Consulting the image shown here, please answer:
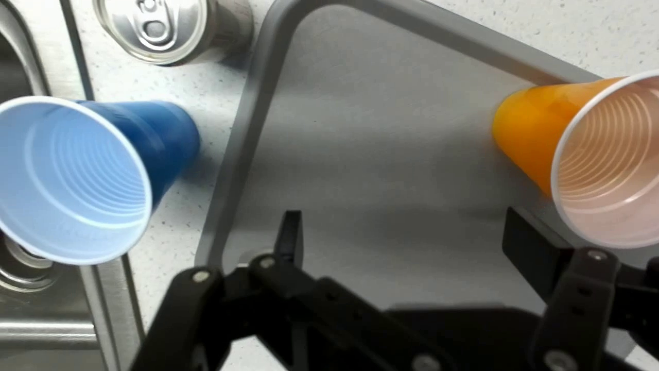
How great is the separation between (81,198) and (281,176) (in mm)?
141

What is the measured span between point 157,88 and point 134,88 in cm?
1.8

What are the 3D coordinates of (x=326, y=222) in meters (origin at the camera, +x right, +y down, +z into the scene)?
(-0.006, 0.036, 0.330)

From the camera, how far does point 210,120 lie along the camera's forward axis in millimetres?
302

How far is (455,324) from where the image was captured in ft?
0.29

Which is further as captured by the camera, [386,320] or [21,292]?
[21,292]

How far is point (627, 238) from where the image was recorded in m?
0.21

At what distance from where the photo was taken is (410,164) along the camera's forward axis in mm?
312

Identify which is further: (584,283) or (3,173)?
(3,173)

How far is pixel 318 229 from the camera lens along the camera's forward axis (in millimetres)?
332

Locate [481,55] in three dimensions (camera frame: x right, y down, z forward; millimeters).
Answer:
(110, -93, 277)

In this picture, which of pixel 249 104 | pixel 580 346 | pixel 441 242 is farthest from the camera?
pixel 441 242

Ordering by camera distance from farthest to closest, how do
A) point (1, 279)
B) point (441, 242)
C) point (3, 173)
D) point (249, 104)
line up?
1. point (1, 279)
2. point (441, 242)
3. point (249, 104)
4. point (3, 173)

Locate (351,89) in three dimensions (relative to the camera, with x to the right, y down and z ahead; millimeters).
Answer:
(14, -71, 291)

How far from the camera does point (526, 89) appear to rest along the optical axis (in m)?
0.29

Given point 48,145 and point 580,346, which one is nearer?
point 580,346

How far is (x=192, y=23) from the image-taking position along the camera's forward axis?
182mm

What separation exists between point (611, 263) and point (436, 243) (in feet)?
0.76

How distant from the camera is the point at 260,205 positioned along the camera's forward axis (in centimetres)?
32.4

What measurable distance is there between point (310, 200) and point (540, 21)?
8.78 inches

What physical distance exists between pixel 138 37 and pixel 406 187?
221 millimetres

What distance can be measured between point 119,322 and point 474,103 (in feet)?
1.26

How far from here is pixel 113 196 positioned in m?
0.26
